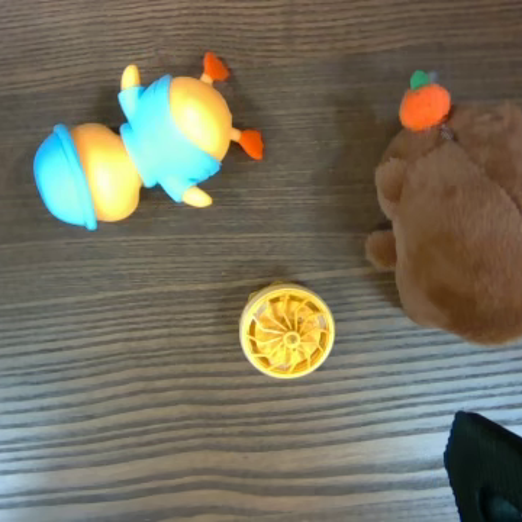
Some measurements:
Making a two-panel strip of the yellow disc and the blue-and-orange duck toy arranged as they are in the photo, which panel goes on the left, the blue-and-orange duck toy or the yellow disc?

the blue-and-orange duck toy

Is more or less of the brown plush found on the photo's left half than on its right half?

less

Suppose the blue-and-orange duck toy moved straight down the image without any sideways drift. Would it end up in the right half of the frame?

no

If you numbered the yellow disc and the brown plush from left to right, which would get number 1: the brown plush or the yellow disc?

the yellow disc

